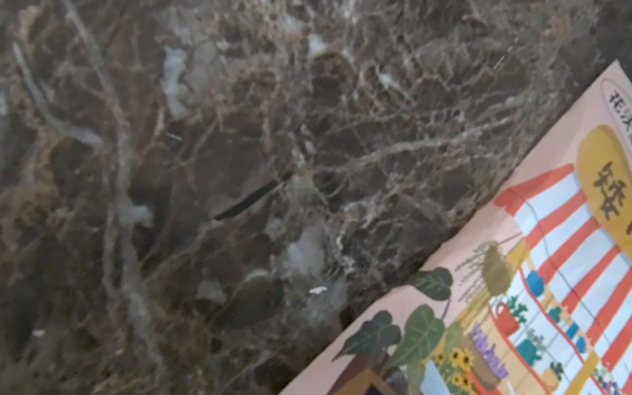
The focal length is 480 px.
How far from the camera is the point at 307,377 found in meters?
0.109

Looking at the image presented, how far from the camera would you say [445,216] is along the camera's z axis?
13.5cm

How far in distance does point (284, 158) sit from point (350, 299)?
0.037 m

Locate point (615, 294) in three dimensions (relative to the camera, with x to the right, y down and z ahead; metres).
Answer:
(0.093, 0.029, 0.144)

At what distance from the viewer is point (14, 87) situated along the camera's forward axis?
0.106m

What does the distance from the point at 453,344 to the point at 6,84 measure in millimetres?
119

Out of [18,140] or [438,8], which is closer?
[18,140]

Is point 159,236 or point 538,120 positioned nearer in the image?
point 159,236

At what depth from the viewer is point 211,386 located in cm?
10.8

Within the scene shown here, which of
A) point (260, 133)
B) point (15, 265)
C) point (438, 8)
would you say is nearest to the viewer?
point (15, 265)

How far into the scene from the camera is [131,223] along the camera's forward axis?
108 millimetres

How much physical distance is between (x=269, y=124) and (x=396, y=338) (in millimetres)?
59

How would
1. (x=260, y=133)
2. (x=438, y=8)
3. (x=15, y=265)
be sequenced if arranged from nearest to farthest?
(x=15, y=265) → (x=260, y=133) → (x=438, y=8)

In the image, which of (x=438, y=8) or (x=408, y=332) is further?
(x=438, y=8)

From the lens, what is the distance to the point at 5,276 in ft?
0.326

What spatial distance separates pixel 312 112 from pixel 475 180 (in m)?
0.052

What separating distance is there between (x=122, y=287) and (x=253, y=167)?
4.0cm

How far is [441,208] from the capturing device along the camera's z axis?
13.5cm

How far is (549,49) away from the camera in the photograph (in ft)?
0.514

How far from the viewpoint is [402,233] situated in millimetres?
130

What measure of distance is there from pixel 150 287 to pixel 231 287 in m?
0.018

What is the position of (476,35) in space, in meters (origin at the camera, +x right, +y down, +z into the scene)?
(0.048, -0.045, 0.148)

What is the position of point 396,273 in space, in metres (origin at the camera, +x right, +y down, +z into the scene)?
(0.022, 0.020, 0.128)
